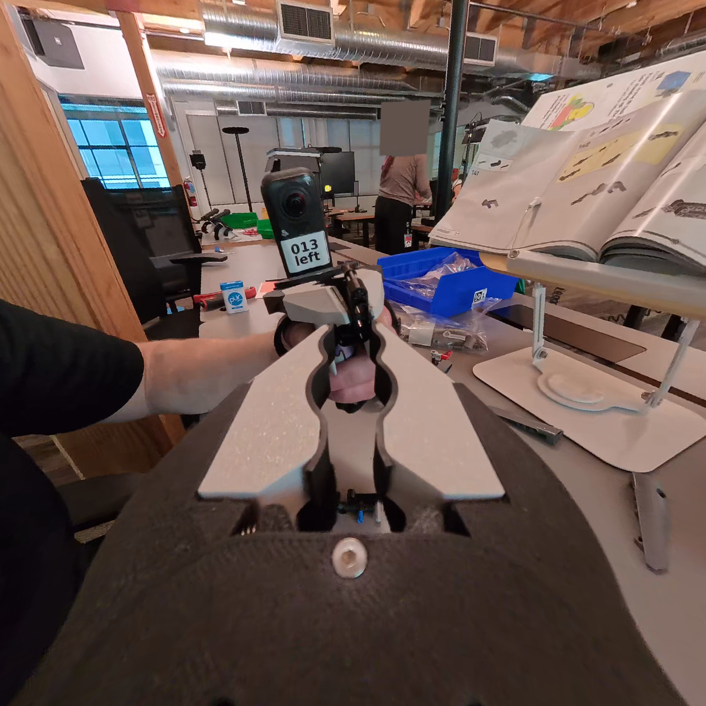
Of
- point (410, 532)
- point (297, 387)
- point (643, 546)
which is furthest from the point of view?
point (643, 546)

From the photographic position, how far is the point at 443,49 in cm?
430.0

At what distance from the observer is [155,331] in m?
1.235

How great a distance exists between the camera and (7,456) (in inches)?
9.19

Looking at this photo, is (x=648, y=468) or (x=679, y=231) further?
(x=648, y=468)

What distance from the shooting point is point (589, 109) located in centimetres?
40.6

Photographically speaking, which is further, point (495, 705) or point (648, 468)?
point (648, 468)

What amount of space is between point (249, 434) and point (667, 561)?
33.6 cm

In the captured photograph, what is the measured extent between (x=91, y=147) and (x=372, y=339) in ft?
24.319

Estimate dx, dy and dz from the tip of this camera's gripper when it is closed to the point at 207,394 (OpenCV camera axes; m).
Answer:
(-0.174, 0.064, 0.199)

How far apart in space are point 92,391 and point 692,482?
1.988ft

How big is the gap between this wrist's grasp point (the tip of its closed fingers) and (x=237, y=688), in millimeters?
129

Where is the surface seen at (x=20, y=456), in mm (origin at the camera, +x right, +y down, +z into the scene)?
(-279, 87, 249)

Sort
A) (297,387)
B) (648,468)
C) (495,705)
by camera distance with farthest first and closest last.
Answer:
(648,468)
(297,387)
(495,705)

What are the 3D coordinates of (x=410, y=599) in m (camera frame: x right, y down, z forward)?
(0.009, 0.037, 0.045)

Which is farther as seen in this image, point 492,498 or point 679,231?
point 679,231

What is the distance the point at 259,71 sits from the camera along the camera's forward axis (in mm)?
4858

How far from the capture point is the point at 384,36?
3957 millimetres

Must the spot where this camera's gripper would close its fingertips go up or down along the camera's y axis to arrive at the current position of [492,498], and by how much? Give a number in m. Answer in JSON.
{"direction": "down", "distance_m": 0.046}

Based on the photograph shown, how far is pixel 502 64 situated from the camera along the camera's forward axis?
186.30 inches

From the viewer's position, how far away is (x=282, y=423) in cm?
7.9

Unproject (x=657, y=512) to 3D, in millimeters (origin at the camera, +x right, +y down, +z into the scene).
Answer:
(257, 134, 250)

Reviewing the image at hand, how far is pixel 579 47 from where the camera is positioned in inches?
192.07

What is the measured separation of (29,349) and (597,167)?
61.1cm

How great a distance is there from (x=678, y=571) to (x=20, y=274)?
85.5 cm

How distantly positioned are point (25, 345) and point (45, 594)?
202 mm

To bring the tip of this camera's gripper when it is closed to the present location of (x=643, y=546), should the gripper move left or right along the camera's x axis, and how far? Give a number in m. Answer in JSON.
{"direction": "right", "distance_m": 0.226}
